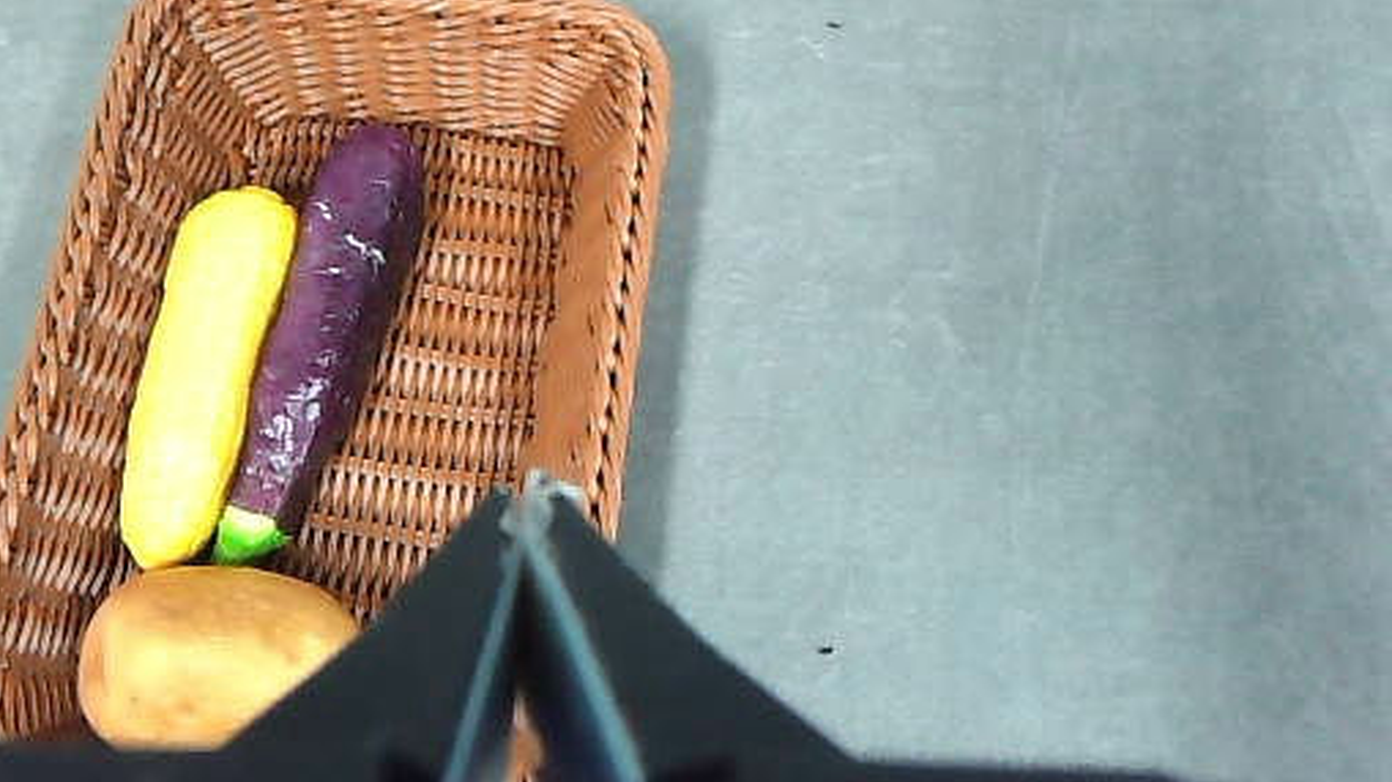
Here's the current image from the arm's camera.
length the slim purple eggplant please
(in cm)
14.3
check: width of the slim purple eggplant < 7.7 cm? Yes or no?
Yes.
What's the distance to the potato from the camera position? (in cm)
35.9
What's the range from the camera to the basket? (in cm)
44.2
